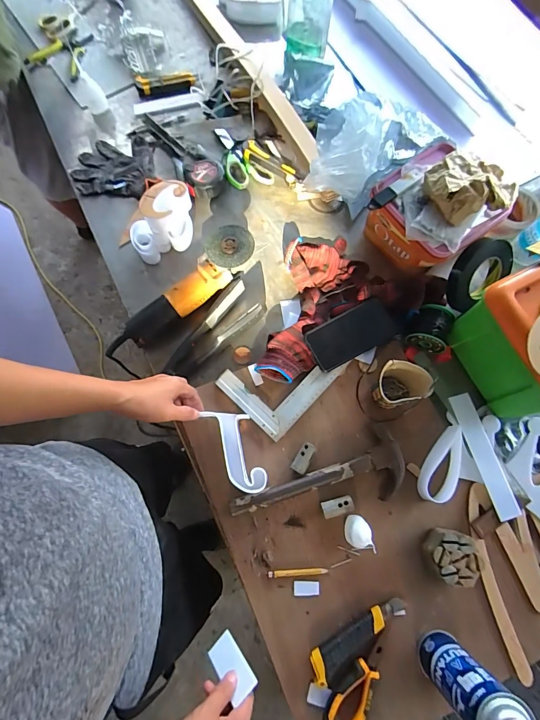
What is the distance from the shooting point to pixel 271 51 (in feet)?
3.171

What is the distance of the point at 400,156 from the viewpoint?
59.0cm

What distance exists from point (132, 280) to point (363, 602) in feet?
2.303

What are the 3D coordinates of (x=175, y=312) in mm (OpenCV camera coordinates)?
(-170, -87, 643)

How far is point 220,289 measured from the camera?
2.158 ft

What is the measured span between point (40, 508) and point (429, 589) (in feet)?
1.849

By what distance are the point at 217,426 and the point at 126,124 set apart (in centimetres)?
72.0

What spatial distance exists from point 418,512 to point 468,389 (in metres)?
0.245

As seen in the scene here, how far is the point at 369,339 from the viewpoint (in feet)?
2.129

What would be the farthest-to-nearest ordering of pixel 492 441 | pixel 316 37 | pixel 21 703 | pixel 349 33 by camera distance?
1. pixel 349 33
2. pixel 316 37
3. pixel 492 441
4. pixel 21 703

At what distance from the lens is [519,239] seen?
662mm

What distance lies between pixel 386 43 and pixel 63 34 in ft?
2.604

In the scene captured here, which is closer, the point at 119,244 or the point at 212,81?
the point at 119,244

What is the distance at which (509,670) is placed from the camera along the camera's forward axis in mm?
530

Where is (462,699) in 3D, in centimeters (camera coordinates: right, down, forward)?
(22.8, 40.3, 42.1)

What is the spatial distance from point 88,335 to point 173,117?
94.2 cm

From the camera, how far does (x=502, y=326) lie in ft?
1.663

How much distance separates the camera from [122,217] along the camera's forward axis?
0.745 meters

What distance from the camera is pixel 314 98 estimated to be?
815mm

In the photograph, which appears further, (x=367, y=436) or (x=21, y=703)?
(x=367, y=436)

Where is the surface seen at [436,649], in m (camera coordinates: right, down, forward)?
(0.235, 0.408, 0.501)

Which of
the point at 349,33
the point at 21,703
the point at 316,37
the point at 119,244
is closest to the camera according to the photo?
the point at 21,703

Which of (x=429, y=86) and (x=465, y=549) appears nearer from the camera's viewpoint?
(x=465, y=549)
